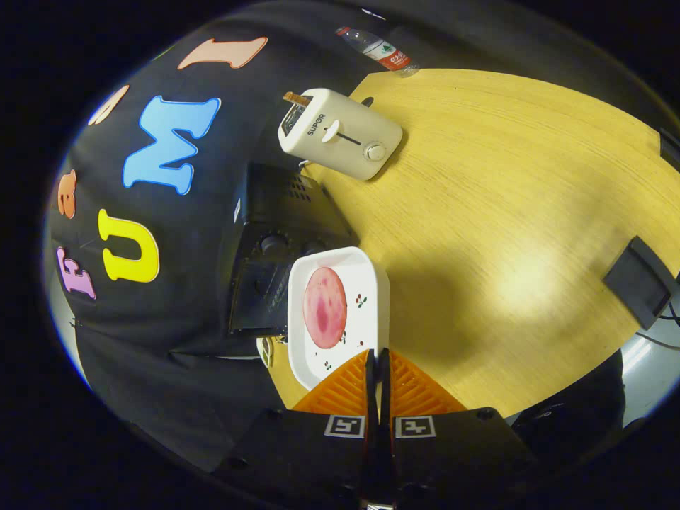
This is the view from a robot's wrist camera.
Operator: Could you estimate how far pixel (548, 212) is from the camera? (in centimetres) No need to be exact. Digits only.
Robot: 14
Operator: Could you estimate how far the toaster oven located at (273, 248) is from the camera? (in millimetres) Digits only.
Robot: 294
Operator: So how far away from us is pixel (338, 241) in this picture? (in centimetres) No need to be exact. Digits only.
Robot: 35
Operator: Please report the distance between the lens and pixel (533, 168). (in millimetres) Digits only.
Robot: 154
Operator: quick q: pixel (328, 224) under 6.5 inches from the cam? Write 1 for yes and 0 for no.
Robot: 0
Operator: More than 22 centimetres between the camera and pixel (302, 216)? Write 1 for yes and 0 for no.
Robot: 1
